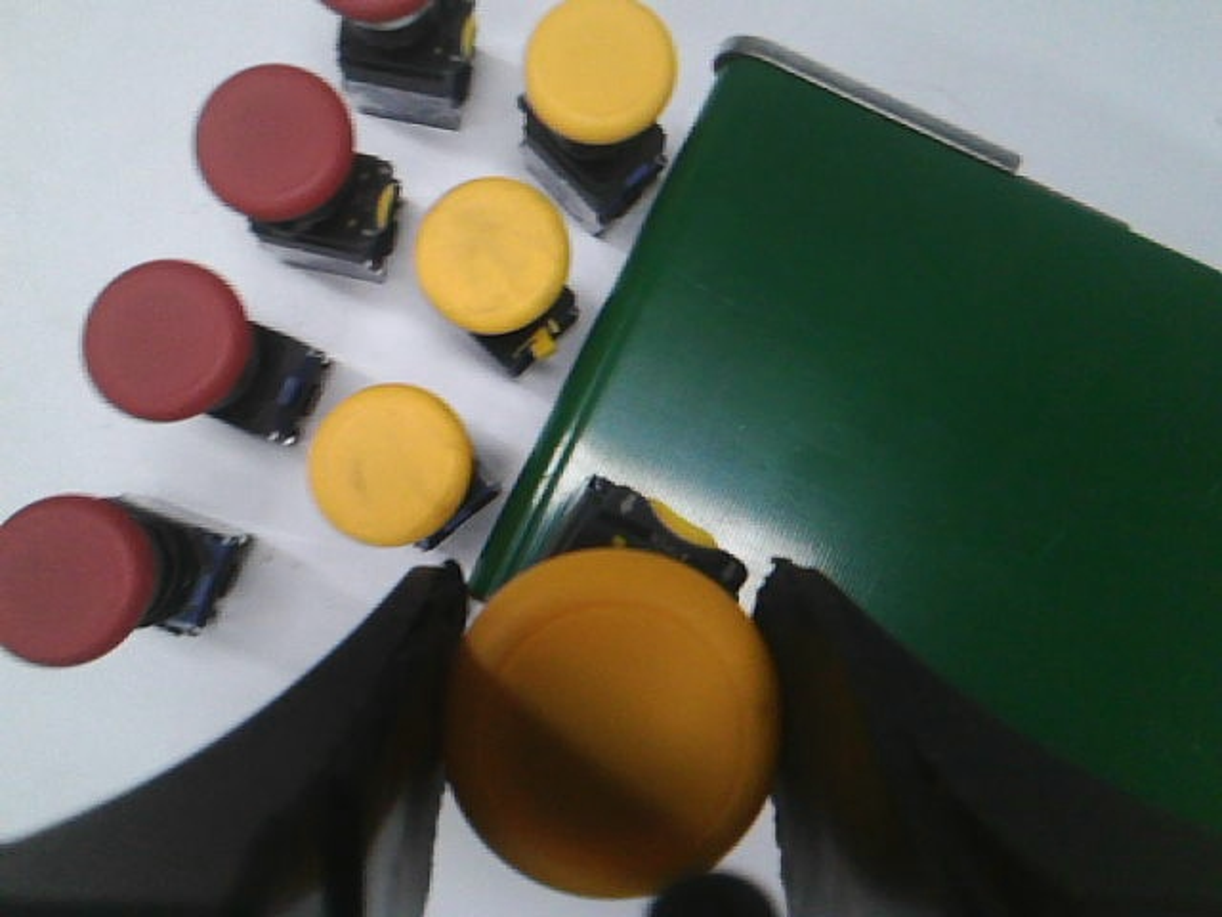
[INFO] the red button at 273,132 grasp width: 3.6 cm.
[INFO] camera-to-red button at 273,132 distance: 22.6 cm.
